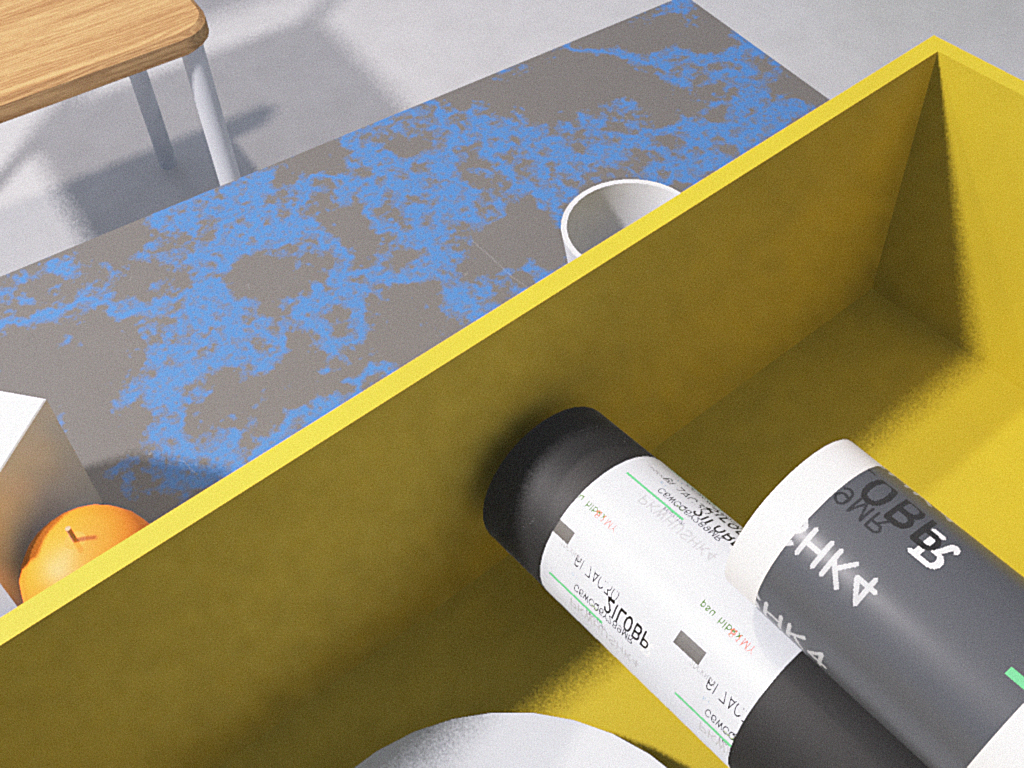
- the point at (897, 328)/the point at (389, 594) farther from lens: The point at (897, 328)
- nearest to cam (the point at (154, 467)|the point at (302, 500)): The point at (302, 500)
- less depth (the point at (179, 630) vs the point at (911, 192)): The point at (179, 630)
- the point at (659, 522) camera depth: 472 millimeters
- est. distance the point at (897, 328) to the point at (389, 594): 343 millimeters
